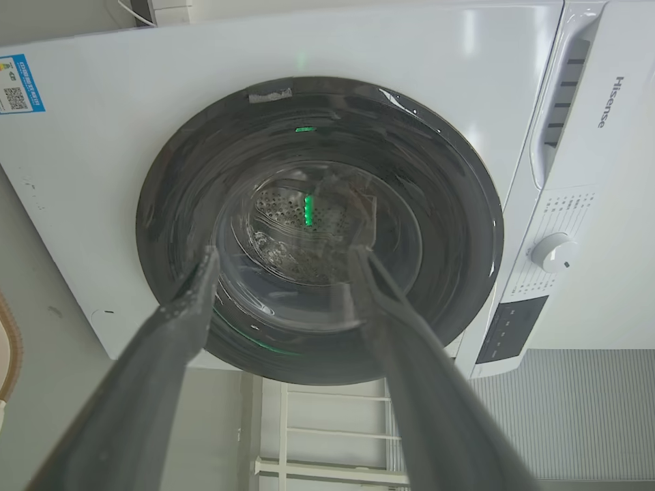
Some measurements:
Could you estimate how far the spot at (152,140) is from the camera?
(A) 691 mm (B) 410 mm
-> B
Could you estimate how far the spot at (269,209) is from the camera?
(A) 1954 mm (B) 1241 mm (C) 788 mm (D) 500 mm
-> D
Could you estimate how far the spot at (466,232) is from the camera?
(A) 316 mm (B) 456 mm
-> B
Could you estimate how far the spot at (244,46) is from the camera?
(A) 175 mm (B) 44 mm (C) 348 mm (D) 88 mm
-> C
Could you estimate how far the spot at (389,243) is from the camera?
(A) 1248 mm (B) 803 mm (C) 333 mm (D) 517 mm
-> D
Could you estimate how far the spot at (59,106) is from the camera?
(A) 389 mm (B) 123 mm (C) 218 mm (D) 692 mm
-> A
